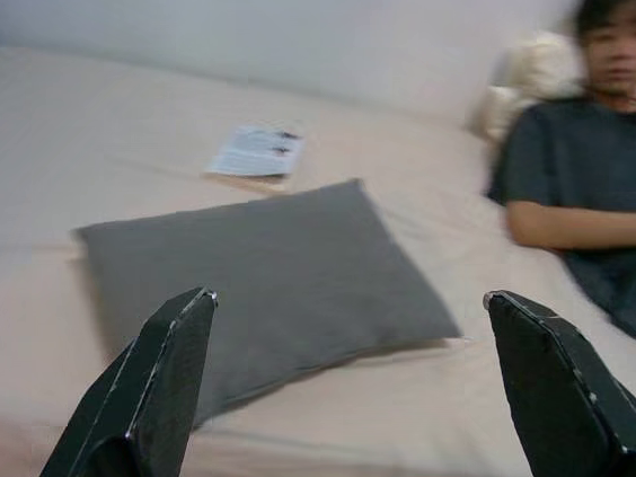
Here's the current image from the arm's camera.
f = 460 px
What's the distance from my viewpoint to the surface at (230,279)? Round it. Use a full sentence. The estimated depth of the surface at (230,279) from the camera is 20 inches.
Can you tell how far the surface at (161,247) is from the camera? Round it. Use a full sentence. Relative to the camera, the surface at (161,247) sits at a depth of 21 inches.
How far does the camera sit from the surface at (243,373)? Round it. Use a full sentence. The range from the camera to the surface at (243,373) is 18 inches.
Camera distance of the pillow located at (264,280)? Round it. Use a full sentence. In camera coordinates, the pillow located at (264,280) has a depth of 21 inches.
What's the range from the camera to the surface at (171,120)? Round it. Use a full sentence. From the viewpoint of this photo, the surface at (171,120) is 36 inches away.
